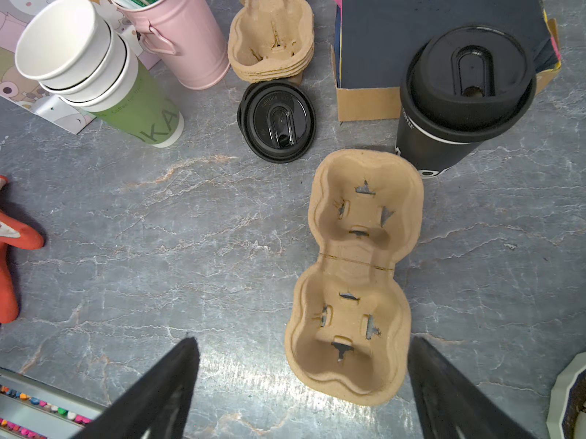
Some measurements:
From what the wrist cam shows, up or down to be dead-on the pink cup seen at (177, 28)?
up
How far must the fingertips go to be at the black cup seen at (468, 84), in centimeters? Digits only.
19.4
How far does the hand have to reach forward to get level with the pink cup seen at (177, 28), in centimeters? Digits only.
28.0
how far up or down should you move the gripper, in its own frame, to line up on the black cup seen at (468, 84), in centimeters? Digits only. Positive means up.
8.6
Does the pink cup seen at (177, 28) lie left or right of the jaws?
left
